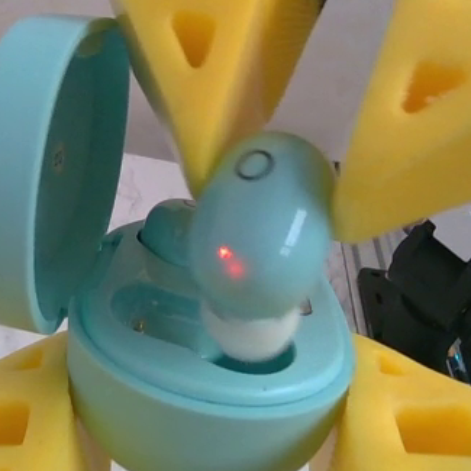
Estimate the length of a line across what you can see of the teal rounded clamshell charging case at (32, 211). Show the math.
Physical size ≈ 3.6 cm
Endpoints: (13, 326), (65, 16)
Size in the image = √((65 − 13)² + (326 − 16)²) = 314 px
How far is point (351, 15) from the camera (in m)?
0.660
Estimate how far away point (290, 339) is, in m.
0.072
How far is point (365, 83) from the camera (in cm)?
71.3
